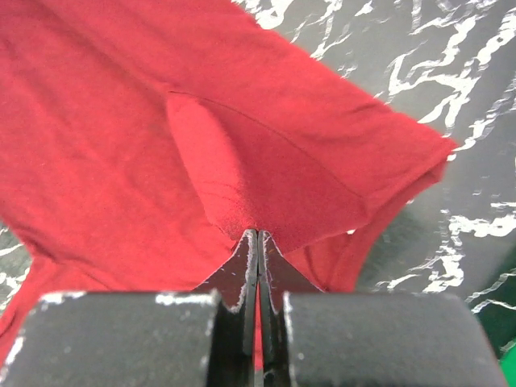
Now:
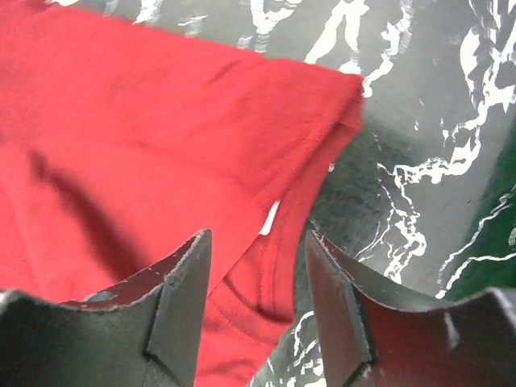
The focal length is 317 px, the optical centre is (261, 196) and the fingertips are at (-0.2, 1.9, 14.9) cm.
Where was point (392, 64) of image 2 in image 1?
[472, 144]
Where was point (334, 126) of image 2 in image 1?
[427, 171]
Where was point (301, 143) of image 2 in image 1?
[408, 173]
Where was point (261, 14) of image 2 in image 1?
[394, 81]
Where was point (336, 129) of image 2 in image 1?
[426, 174]
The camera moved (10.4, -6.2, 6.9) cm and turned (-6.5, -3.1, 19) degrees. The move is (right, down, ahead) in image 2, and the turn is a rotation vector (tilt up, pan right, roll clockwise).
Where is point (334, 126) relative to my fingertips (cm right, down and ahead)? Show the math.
Match in image 1: (427, 171)
Lens distortion: small
Corrected for the turn = (427, 171) rotated by (6.5, 3.1, -19) degrees = (429, 75)
Disparity in x = 429 - 334 = 95 px
Pixels from centre = 429 - 261 = 168 px
Depth = (focal length * move right - pixels from centre * move ahead) / disparity = (317 * 10.4 - 168 * 6.9) / 95 = (3296.8 - 1159.2) / 95 = 2137.6 / 95 = 22.5 cm
Right of the camera = (x - centre x) * depth / focal length = (334 - 261) * 22.5 / 317 = 5.2 cm
Down from the camera = (y - centre y) * depth / focal length = (126 - 196) * 22.5 / 317 = -5.0 cm
From the fingertips = (right, down, depth) - fingertips = (5.2, -5.0, 22.5) - (-0.2, 1.9, 14.9) = (5.4, -6.9, 7.6) cm
If I closed now, would that point be between the fingertips? no
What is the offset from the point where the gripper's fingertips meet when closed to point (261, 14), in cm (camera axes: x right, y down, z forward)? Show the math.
Match in image 1: (394, 81)
Lens distortion: small
Corrected for the turn = (394, 81) rotated by (6.5, 3.1, -19) degrees = (368, -8)
Disparity in x = 368 - 261 = 107 px
Pixels from centre = 368 - 261 = 107 px
Depth = (focal length * move right - pixels from centre * move ahead) / disparity = (317 * 10.4 - 107 * 6.9) / 107 = (3296.8 - 738.3) / 107 = 2558.5 / 107 = 23.9 cm
Right of the camera: about 0.0 cm
Down from the camera: about -13.9 cm
From the fingertips = (right, down, depth) - fingertips = (0.0, -13.9, 23.9) - (-0.2, 1.9, 14.9) = (0.2, -15.8, 9.0) cm
If I closed now, would that point be between the fingertips? no
